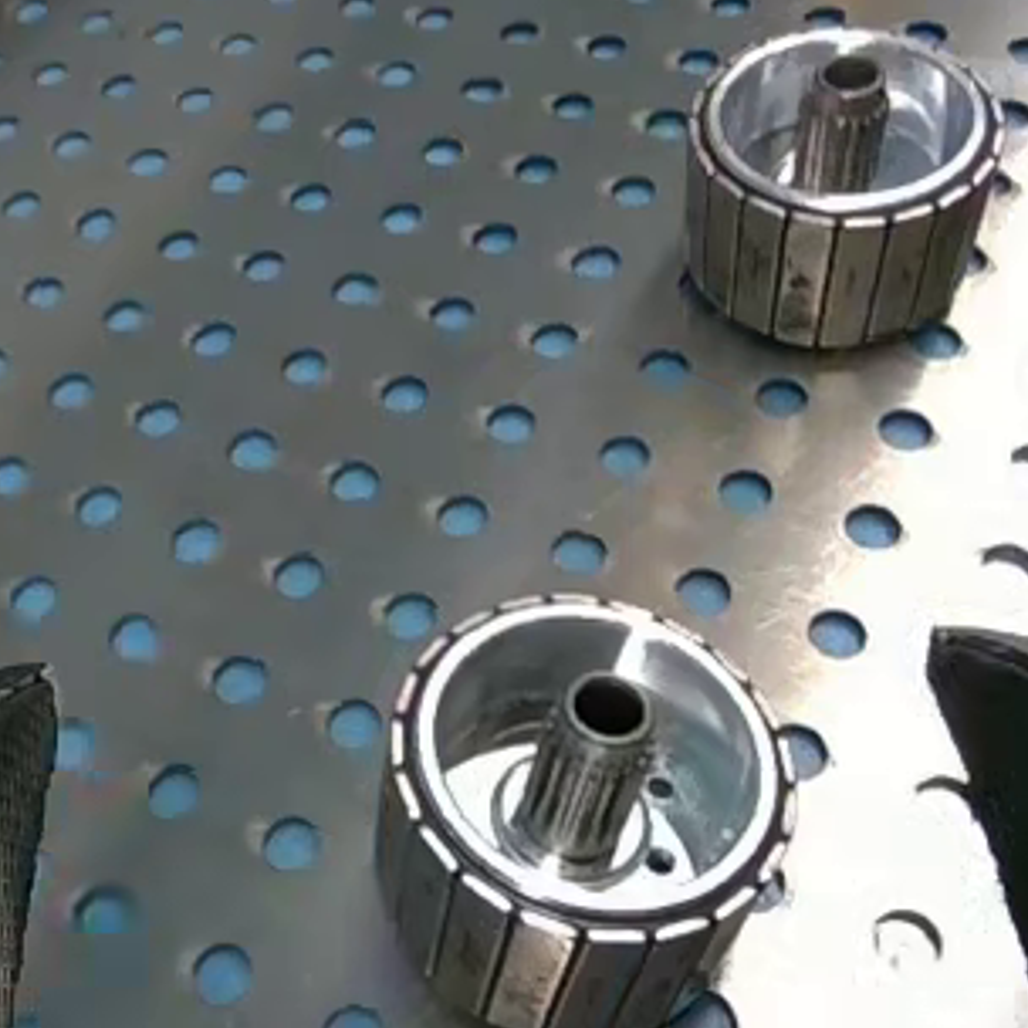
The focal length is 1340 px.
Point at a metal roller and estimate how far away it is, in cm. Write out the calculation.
Pixel: (590, 820)
Opposite edges: (385, 791), (779, 853)
Size in the image = √((779 − 385)² + (853 − 791)²) = 399 px
Physical size ≈ 3.6 cm
Depth = focal length × physical size / size in the image = 1340 × 3.6 / 399 = 12.1 cm
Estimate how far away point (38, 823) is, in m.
0.105
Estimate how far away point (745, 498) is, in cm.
16.7
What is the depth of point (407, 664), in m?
0.158
